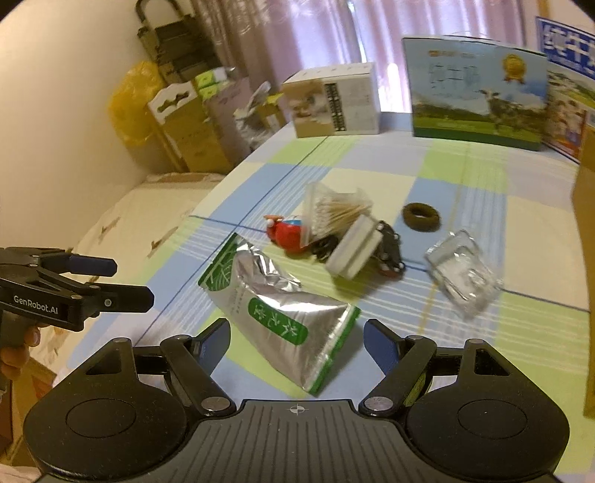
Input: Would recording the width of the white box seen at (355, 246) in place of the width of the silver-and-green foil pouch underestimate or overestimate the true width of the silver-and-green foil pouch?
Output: underestimate
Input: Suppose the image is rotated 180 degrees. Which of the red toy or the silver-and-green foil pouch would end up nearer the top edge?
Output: the silver-and-green foil pouch
